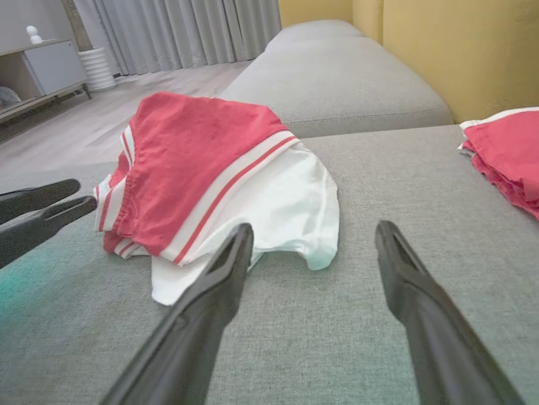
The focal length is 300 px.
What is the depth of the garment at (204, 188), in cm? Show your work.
True span: about 17.6 cm
Edge pixels: (97, 214), (319, 162)
Span in the image = sqrt((319 - 97)^2 + (214 - 162)^2) = 228 px
Distance = focal length * true span / span in the image = 300 * 17.6 / 228 = 23.2 cm
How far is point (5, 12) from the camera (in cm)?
220.9
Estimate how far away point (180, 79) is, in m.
2.917
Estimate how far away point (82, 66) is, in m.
2.517
